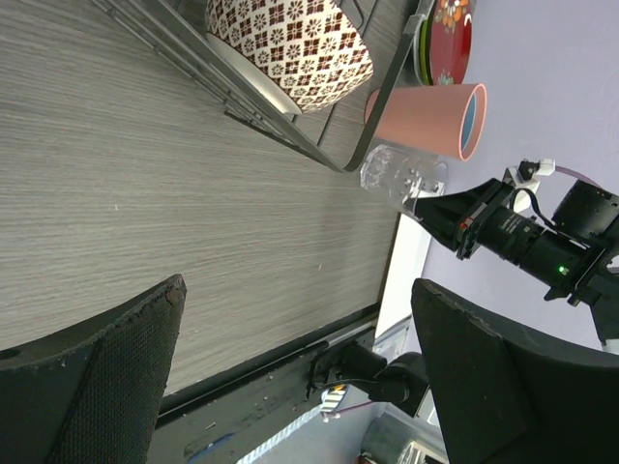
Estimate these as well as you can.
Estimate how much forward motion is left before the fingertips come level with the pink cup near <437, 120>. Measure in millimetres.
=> About 279 millimetres along the axis.
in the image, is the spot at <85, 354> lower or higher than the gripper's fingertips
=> The spot at <85, 354> is lower in the image.
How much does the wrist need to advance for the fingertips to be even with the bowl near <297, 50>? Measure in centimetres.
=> Close to 11.9 centimetres.
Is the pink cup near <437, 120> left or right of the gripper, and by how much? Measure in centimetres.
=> About 14.5 centimetres to the right.
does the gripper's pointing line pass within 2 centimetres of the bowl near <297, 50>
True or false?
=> false
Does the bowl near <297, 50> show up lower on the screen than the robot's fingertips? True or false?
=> False.
